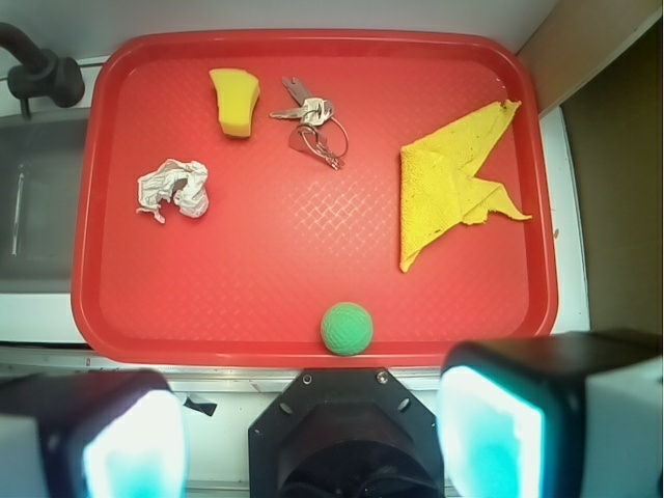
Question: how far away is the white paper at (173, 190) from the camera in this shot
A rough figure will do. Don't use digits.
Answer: Two hundred eighty-eight millimetres

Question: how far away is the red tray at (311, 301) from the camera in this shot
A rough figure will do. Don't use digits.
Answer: Two hundred ninety-one millimetres

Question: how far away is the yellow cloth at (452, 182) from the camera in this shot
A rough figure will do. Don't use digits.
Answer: Two hundred eighty-three millimetres

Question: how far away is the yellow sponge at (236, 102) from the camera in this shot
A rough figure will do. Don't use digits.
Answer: Two hundred eighty-two millimetres

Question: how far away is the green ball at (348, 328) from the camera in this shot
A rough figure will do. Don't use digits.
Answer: Two hundred sixty-one millimetres

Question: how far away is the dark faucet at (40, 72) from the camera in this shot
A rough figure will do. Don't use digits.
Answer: Two hundred seventy-three millimetres

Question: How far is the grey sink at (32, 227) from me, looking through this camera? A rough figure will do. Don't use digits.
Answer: Three hundred millimetres

